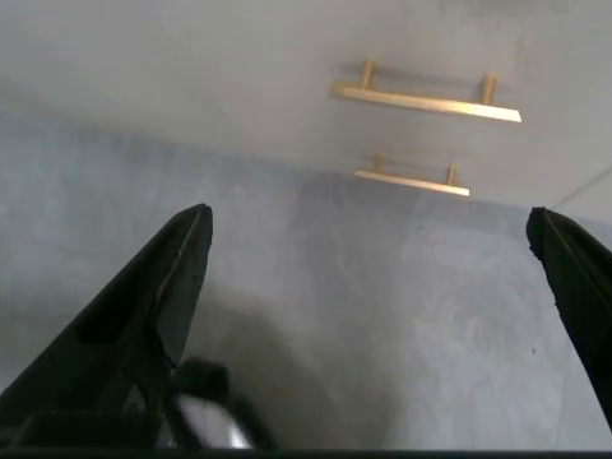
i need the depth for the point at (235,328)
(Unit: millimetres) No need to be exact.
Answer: ~746mm
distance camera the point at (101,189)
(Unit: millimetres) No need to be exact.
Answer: ~874mm
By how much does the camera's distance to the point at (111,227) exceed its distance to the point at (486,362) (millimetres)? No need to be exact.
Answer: ~202mm
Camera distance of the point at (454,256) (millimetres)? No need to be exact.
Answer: ~686mm
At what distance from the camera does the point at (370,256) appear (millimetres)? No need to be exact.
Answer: ~720mm
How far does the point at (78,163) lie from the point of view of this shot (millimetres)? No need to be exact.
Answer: ~898mm
